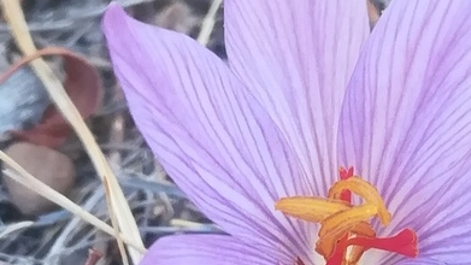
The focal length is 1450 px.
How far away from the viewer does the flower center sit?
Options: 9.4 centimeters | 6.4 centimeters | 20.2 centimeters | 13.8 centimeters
13.8 centimeters
